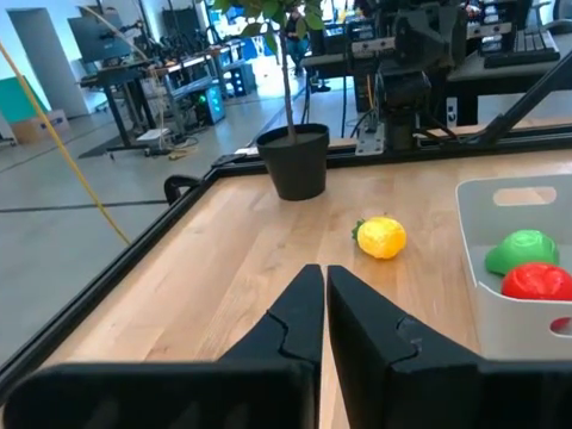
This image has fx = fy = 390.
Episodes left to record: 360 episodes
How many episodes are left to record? There are 360 episodes left to record.
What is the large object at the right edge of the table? A pale plastic bin
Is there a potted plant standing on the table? Yes, a potted plant is standing on the table.
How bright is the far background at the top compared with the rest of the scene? The far background at the top is very bright and looks washed out in places.
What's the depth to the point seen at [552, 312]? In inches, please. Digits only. 9.4
